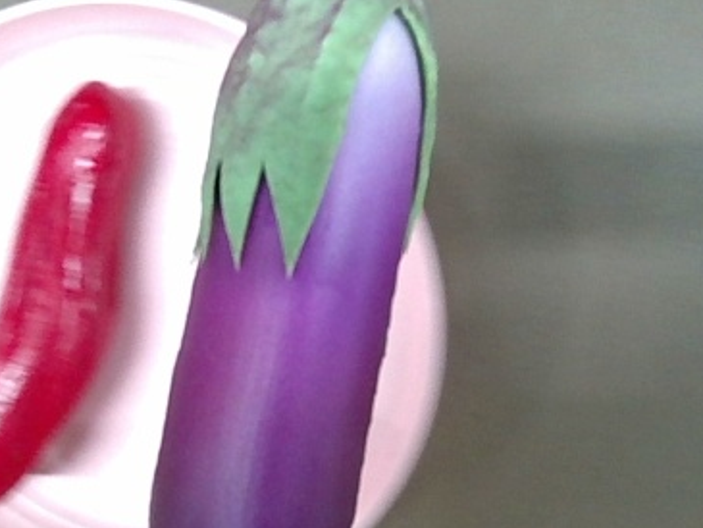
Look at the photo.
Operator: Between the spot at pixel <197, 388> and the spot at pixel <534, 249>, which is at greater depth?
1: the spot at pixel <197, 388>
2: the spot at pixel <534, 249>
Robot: 2
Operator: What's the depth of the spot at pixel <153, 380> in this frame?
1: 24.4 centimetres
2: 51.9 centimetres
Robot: 1
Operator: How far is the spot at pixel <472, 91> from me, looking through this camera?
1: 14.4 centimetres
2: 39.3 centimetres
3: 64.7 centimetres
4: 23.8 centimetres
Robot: 4
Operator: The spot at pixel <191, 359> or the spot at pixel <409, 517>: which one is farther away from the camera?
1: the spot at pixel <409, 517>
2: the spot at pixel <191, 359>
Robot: 1
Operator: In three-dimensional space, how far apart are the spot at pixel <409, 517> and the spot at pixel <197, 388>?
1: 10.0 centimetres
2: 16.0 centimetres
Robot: 2
